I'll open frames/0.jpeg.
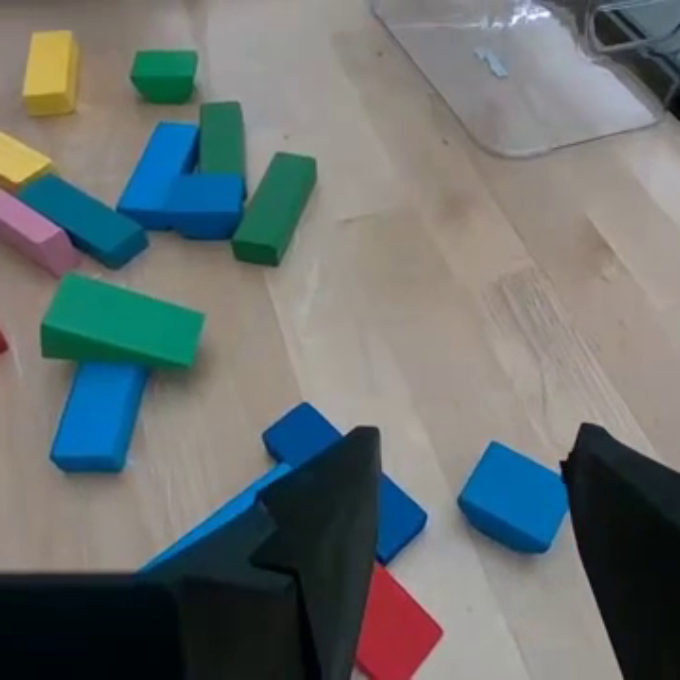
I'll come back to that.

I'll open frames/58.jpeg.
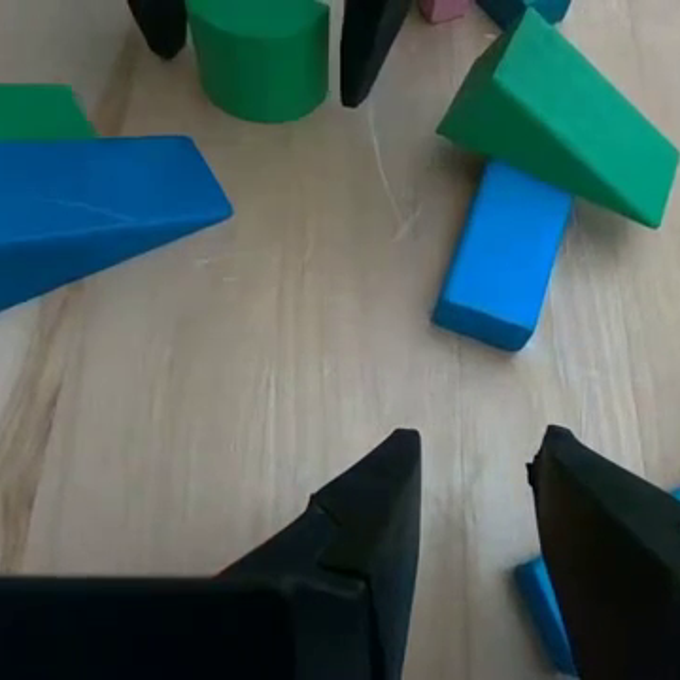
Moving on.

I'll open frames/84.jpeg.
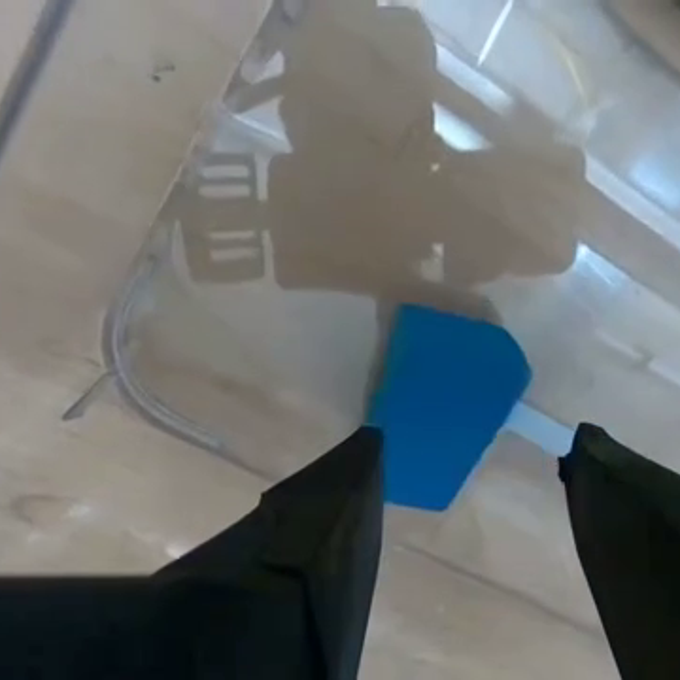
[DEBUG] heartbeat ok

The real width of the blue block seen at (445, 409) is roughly 3.3 cm.
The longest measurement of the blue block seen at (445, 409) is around 5.2 cm.
